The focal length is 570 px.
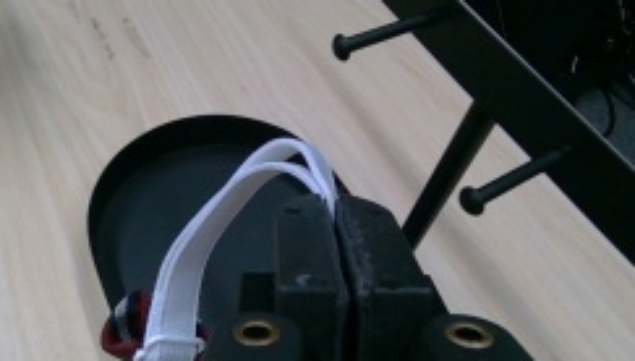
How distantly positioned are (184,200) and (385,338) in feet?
0.979

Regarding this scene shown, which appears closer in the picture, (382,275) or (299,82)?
(382,275)

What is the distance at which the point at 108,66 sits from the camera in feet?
1.383

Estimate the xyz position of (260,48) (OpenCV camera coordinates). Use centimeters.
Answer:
(-4.8, -10.8, 46.6)

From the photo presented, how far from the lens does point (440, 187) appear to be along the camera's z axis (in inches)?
9.70

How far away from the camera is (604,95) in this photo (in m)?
1.660

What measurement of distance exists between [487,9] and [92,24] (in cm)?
123.0

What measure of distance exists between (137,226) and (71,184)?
0.054m

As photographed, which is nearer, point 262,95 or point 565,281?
point 565,281

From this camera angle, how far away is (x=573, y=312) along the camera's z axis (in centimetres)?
36.9

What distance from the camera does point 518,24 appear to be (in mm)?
1421

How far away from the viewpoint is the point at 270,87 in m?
0.440

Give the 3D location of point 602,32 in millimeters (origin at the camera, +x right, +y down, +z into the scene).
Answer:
(690, -359, 1453)

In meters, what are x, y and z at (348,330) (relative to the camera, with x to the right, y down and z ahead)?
(0.004, 0.021, 0.080)

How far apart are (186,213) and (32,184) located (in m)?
0.100

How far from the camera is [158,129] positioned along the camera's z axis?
1.158 ft

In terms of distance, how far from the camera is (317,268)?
0.264 ft

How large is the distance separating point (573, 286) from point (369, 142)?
0.546 ft

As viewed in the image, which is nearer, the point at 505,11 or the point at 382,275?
the point at 382,275

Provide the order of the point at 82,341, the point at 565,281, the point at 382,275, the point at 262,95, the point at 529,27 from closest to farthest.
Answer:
the point at 382,275 → the point at 82,341 → the point at 565,281 → the point at 262,95 → the point at 529,27

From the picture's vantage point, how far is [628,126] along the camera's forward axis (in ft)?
5.248

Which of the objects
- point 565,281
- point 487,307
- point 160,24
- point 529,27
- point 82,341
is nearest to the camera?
point 82,341

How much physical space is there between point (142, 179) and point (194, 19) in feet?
0.575
